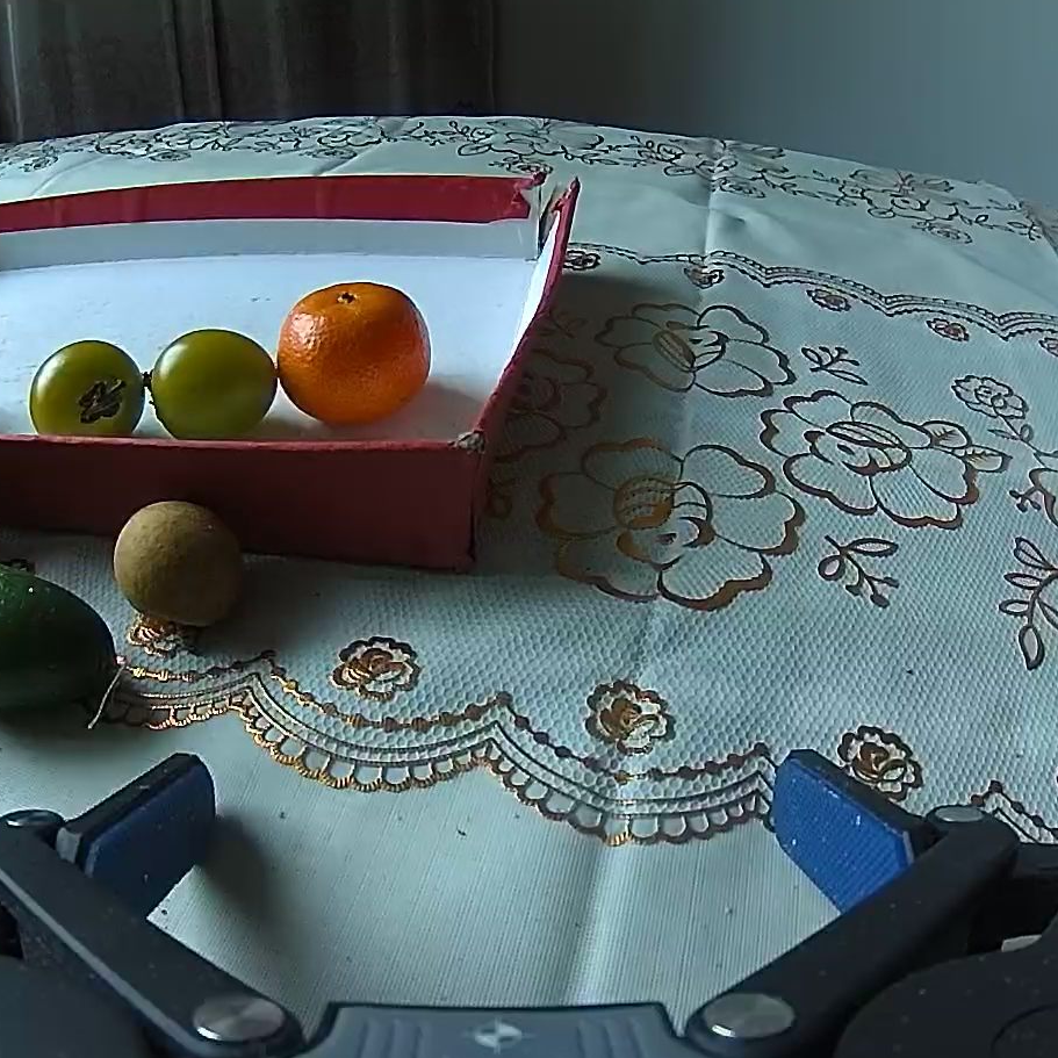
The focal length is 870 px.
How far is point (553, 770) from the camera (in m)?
0.159
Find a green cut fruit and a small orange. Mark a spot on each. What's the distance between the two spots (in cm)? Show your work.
Green cut fruit: at (15, 643), depth ≈ 15.6 cm
Small orange: at (351, 345), depth ≈ 22.6 cm
Difference across the image ≈ 9.4 cm
Depth difference = 22.6 − 15.6 = 7.0 cm
Distance = √(difference across the image² + depth difference²) = √(9.4² + 7.0²) = 11.7 cm
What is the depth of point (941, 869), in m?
0.076
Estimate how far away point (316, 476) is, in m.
0.184
